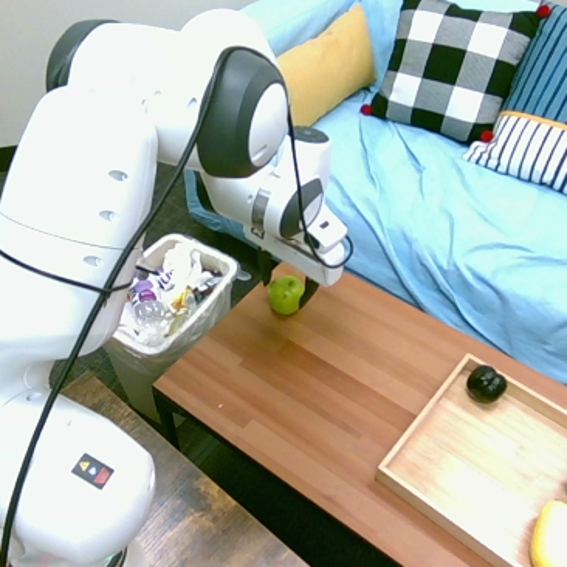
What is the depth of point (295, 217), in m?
0.885
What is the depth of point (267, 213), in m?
0.890
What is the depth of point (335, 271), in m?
1.036
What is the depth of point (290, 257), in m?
1.080
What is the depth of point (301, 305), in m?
1.137
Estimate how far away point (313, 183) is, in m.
0.907
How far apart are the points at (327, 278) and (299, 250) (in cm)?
7.0
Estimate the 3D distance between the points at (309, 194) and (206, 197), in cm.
15.3
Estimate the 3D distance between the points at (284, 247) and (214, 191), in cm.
21.7
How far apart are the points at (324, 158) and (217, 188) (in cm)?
16.9
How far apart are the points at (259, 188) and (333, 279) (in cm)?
24.0
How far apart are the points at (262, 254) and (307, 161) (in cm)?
27.5
